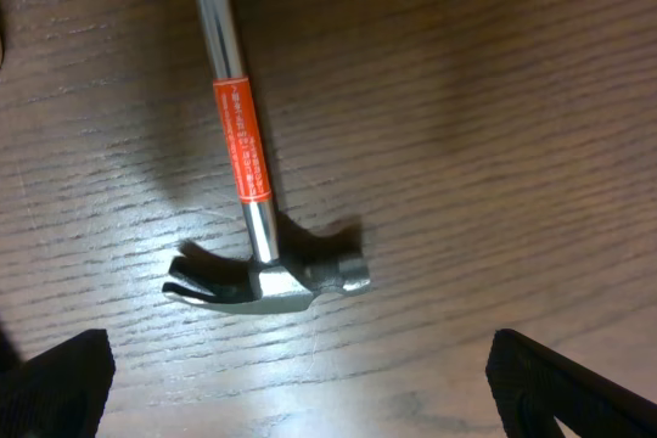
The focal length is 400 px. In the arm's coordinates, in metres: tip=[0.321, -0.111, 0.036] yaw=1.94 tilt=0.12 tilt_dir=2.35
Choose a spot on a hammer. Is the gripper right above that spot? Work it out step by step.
Hammer: at (271, 285)
Going straight down, the gripper lands at: (284, 284)
Offset right in the image ≈ -0.004 m
Offset up in the image ≈ 0.000 m
Image right, in the arm's axes = (cos(yaw), sin(yaw)) = (cos(1.94), sin(1.94)) = (-0.361, 0.933)
Image up, in the arm's axes = (-sin(yaw), cos(yaw)) = (-0.933, -0.361)
Move = offset right · image right + offset up · image up = -0.004 · (-0.361, 0.933) + 0.000 · (-0.933, -0.361) = (0.001, -0.004) m
Goal = tip + move = (0.321, -0.111) + (0.001, -0.004) = (0.322, -0.115) m
Length of the move = √(0.001² + (-0.004)²) = 0.004 m
Lined up (within 0.02 m)? 0.004 < 0.02, so yes
